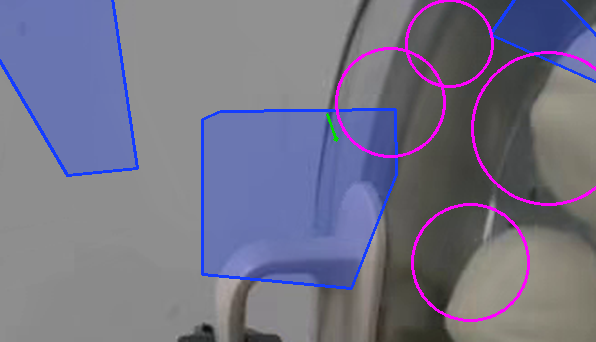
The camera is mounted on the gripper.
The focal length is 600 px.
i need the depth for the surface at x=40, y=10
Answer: Approximately 456 millimeters.
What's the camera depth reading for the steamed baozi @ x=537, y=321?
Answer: Approximately 249 millimeters.
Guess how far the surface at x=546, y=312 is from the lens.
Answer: Approximately 248 millimeters.
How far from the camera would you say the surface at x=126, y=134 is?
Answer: Approximately 477 millimeters.
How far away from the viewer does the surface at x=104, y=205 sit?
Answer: Approximately 477 millimeters.
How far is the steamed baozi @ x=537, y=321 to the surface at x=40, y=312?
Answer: Approximately 385 millimeters.
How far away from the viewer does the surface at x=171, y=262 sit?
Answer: Approximately 492 millimeters.
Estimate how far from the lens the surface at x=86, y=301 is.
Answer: Approximately 478 millimeters.
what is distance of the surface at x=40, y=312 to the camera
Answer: Approximately 471 millimeters.
